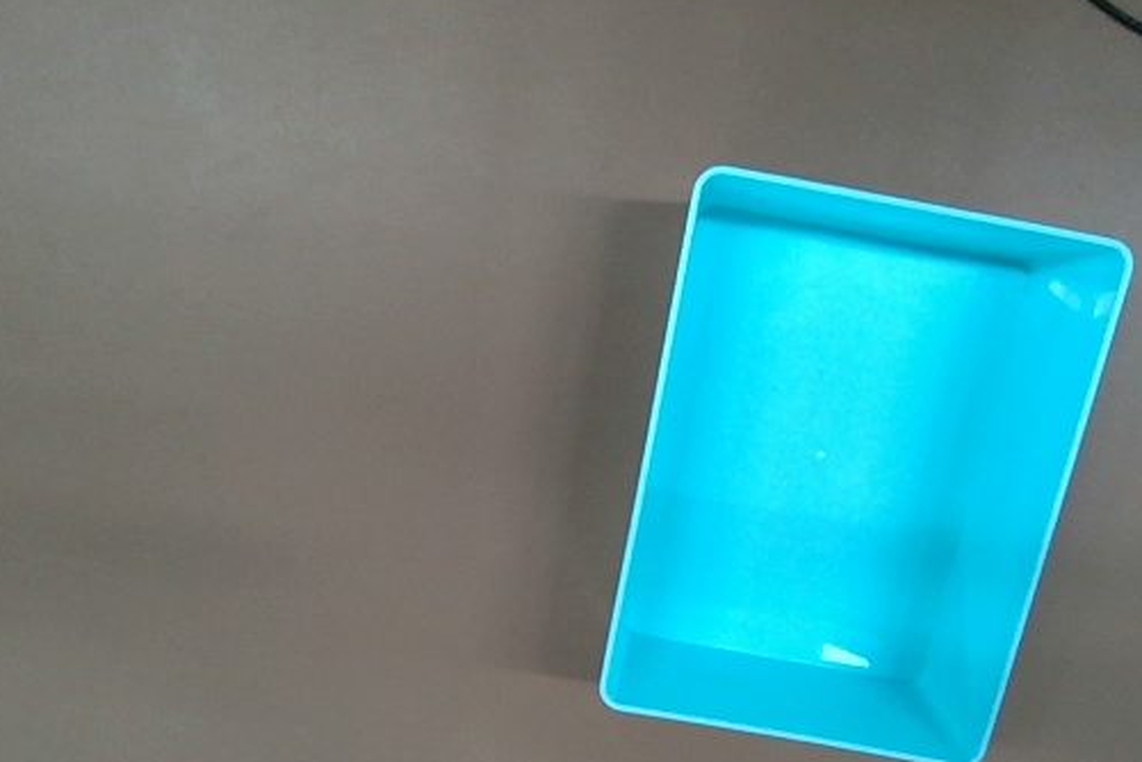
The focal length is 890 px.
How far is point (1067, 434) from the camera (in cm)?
49.5
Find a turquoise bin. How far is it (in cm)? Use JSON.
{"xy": [881, 370], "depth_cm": 58.5}
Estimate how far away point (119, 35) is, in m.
0.555
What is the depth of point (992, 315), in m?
0.574
